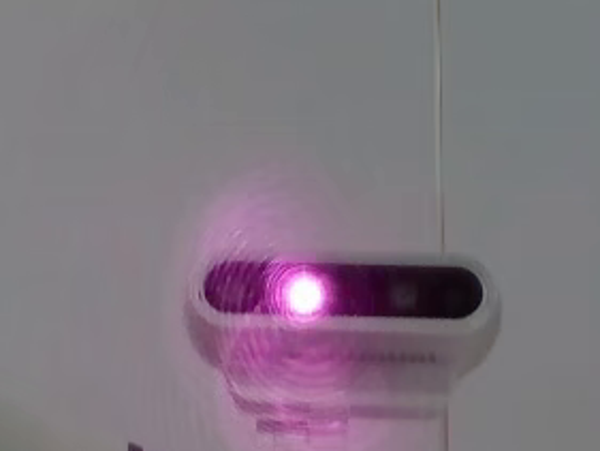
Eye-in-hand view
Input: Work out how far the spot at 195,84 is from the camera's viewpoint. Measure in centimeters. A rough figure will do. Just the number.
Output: 77
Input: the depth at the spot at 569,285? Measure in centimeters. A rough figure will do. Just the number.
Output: 77
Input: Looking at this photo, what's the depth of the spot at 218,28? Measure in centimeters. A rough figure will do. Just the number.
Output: 77
